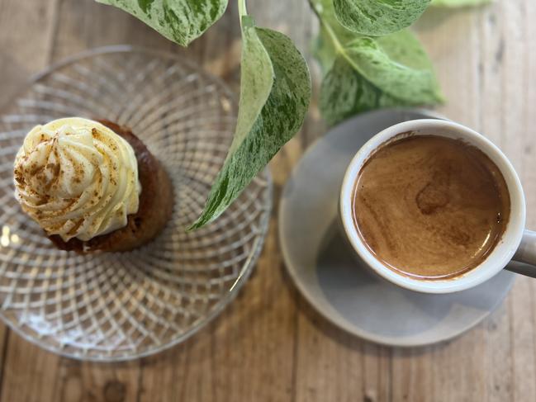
**Please tell me the depth of the cup rim located at (x=498, y=251) as seen from the camera. Give it in cm. A rough figure will do. Return JSON.**
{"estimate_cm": 40}

**Distance from camera: which is greater, the grey saucer located at (x=339, y=263) or the variegated green leaf located at (x=261, y=113)? Return JSON.**
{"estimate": "grey saucer"}

**depth from camera for the cupcake base located at (x=146, y=210)
Give it in cm. A rough figure will do. Return JSON.**
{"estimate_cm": 44}

